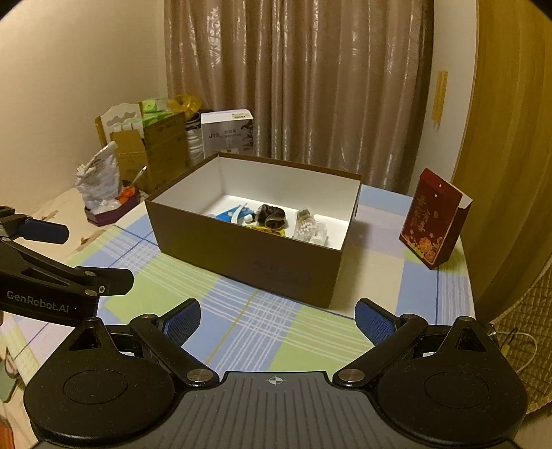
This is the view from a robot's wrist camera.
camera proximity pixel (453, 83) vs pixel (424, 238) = pixel (424, 238)
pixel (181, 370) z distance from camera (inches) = 2.3
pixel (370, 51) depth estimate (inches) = 41.8
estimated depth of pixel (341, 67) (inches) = 48.5
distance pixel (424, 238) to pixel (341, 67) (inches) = 50.4
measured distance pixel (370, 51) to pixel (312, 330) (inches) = 56.3
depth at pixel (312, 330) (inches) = 13.8
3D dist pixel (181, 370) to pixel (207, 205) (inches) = 22.6
